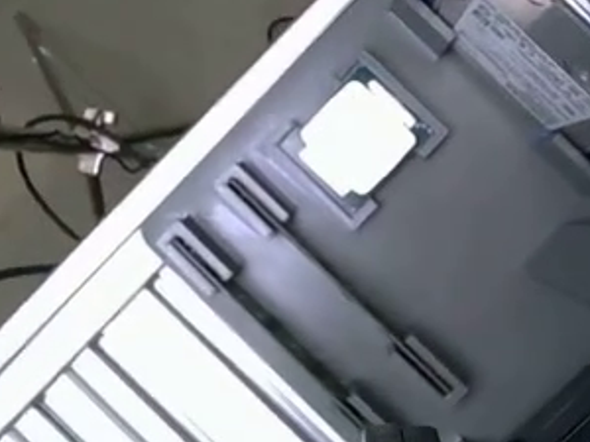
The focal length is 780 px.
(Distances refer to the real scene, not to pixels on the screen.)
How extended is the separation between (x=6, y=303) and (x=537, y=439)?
112.4cm

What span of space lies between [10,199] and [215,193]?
100.5 centimetres

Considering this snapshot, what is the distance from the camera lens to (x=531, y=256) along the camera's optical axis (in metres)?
0.359

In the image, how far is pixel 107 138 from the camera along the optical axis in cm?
86.4

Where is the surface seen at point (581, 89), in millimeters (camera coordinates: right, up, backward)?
(100, 46, -263)

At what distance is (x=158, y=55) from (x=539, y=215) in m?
0.982

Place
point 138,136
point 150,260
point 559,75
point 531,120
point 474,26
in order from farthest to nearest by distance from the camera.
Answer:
point 138,136, point 150,260, point 531,120, point 474,26, point 559,75

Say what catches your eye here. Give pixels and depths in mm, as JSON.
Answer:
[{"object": "drive", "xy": [579, 48], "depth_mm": 235}, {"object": "tray", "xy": [537, 305], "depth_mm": 359}]

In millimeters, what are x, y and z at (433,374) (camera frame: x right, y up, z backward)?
(61, -66, -340)

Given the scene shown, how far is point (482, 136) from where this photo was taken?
1.176ft

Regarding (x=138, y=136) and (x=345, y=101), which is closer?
(x=345, y=101)

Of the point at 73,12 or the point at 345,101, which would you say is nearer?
the point at 345,101

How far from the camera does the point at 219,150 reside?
370 mm

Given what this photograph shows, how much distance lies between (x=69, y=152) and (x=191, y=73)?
1.549 ft

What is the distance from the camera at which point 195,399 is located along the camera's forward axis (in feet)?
1.265

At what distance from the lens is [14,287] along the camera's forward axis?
1.285 meters

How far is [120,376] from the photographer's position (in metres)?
0.388

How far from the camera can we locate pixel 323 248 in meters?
0.365
